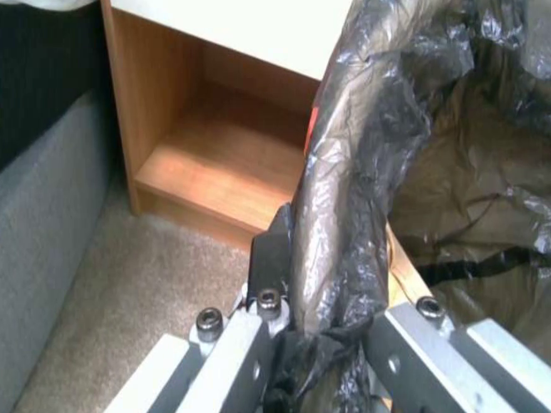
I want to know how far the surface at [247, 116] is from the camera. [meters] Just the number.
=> 0.62
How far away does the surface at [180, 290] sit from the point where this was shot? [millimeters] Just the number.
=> 460
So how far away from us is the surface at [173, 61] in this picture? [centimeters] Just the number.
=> 51
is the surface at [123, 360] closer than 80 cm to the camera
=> Yes
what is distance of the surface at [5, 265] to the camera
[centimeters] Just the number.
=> 29
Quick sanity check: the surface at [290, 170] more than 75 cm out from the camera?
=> No
